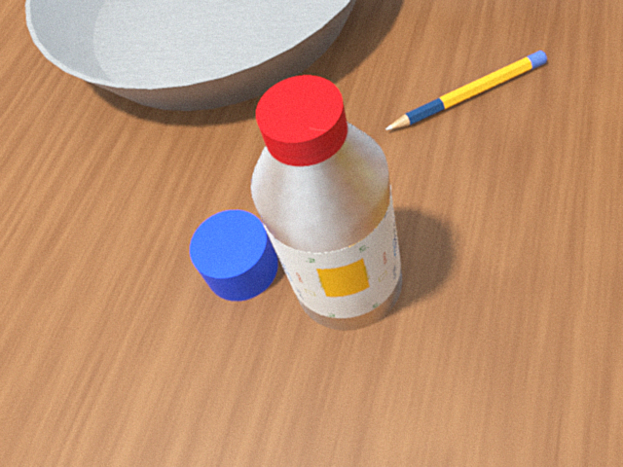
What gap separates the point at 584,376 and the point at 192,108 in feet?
0.884

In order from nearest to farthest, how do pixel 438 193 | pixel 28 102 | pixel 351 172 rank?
pixel 351 172 → pixel 438 193 → pixel 28 102

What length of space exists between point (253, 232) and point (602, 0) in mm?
263

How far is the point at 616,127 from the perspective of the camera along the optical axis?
0.341m

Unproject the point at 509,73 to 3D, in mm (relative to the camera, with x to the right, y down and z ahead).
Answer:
(114, -92, 366)

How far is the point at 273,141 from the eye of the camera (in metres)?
0.211

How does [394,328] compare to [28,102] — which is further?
[28,102]

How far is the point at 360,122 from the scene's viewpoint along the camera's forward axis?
14.77 inches

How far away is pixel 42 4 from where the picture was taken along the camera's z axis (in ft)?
1.411

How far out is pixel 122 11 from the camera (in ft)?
1.531

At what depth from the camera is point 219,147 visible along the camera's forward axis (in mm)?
385

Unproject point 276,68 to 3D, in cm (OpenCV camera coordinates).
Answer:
(-2.0, -9.6, 37.2)

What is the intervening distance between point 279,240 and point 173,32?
255mm

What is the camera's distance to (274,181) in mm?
230

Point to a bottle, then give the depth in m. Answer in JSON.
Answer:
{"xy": [326, 204], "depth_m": 0.227}

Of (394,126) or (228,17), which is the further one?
(228,17)

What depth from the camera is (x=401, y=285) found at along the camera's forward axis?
0.314m
